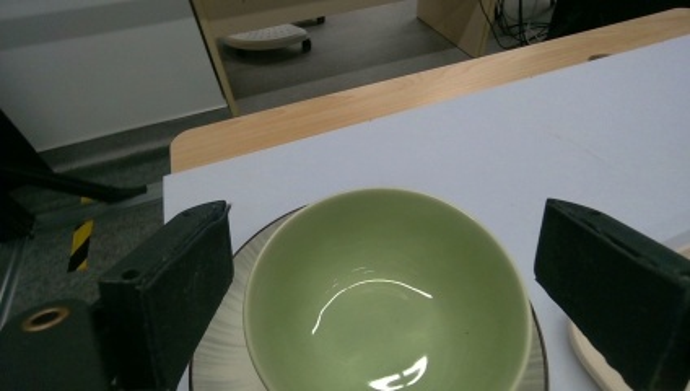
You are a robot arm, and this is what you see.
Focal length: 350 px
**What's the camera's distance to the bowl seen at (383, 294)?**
21.2 cm

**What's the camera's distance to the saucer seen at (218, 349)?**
19.0 cm

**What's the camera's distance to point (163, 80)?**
117.4 cm

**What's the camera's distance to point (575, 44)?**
48.1 cm

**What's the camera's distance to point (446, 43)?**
170.1 cm

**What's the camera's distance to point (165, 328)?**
6.4 cm

